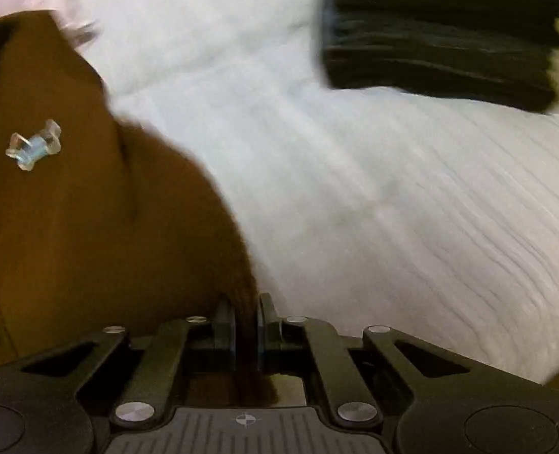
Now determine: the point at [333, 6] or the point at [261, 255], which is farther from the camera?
the point at [333, 6]
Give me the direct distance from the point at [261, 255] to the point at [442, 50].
26.4 centimeters
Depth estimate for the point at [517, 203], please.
31.2 centimeters
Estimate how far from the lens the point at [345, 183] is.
32.4 centimeters
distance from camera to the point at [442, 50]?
31.6 centimeters
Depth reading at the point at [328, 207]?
31.2 centimeters
